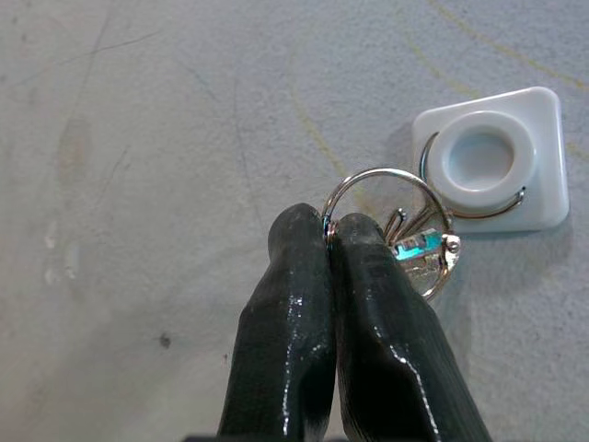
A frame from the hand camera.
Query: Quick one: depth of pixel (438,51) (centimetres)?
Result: 13.3
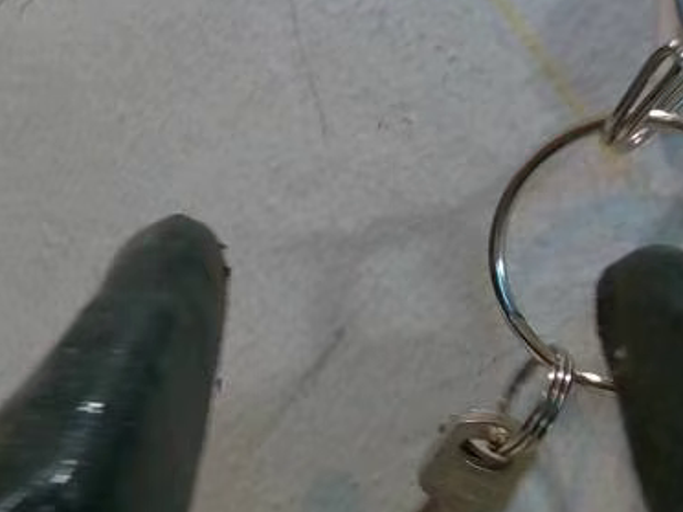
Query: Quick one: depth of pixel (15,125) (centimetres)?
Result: 22.1
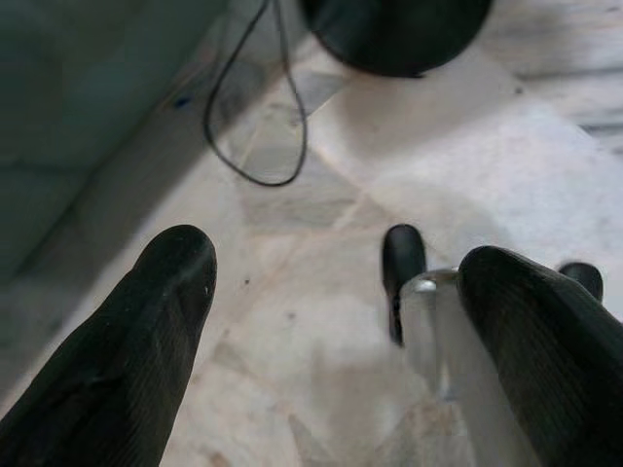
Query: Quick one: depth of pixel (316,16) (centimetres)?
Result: 61.1
